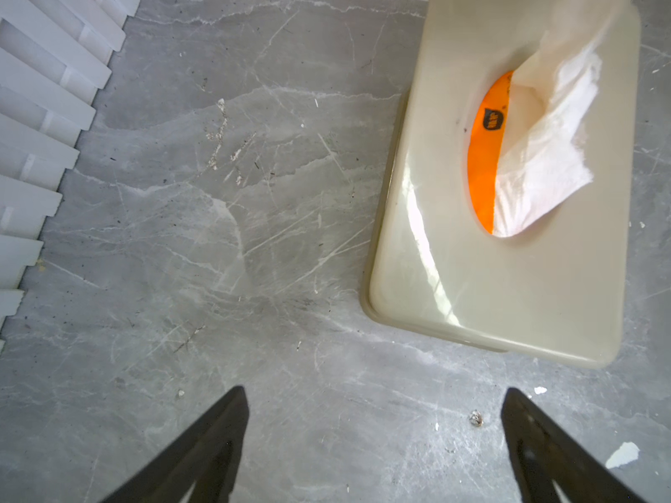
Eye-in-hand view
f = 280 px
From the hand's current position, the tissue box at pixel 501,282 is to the right.
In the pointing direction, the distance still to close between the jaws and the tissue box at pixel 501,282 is 50 mm.
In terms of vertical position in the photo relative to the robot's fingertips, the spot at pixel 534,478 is further down.
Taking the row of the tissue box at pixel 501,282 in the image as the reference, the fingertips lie below it.
